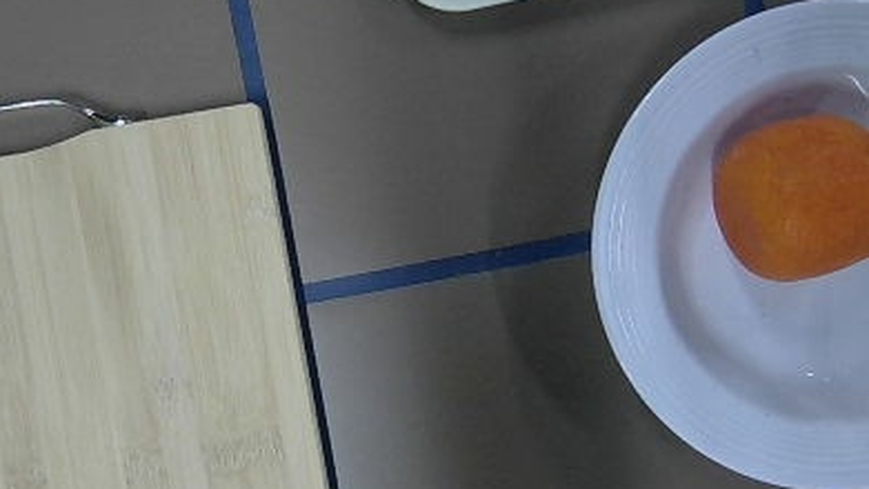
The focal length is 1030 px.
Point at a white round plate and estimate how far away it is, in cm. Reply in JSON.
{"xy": [856, 378], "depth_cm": 48.7}
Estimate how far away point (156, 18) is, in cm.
49.1
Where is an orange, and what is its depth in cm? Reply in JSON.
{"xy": [807, 201], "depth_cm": 42.5}
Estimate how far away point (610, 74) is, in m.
0.492
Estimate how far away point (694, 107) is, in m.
0.463
